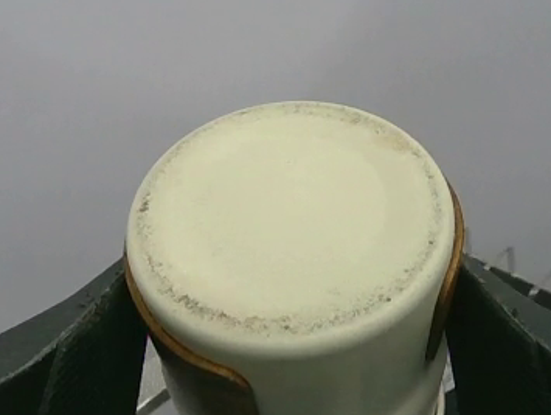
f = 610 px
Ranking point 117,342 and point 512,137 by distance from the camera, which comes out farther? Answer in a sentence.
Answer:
Point 512,137 is the more distant one.
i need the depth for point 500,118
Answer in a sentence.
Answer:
Point 500,118 sits about 0.578 meters away.
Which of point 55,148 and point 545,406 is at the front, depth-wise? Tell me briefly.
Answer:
Point 545,406.
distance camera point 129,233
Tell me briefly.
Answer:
Roughly 0.120 meters.
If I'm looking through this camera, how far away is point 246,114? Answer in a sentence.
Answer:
Its depth is about 0.138 meters.
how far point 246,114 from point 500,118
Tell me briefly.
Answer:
roughly 0.498 meters
